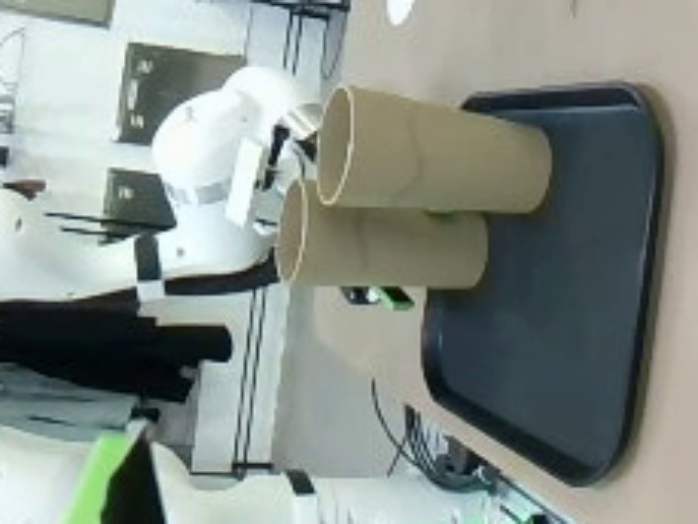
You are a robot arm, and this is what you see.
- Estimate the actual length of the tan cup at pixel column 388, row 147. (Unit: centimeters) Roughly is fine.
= 17
